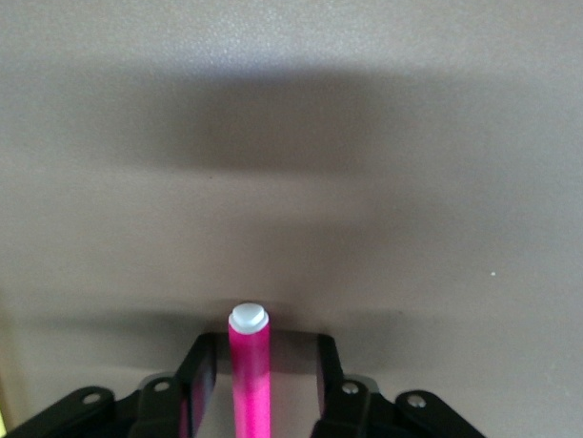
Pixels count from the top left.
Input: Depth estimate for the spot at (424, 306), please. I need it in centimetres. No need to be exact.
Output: 15
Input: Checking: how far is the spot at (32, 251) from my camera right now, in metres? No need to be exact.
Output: 0.14
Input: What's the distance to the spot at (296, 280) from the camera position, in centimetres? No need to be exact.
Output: 15
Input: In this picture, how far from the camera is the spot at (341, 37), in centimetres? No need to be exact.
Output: 12
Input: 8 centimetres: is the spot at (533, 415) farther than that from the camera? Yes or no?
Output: Yes
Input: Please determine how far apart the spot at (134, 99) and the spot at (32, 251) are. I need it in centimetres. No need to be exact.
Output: 7
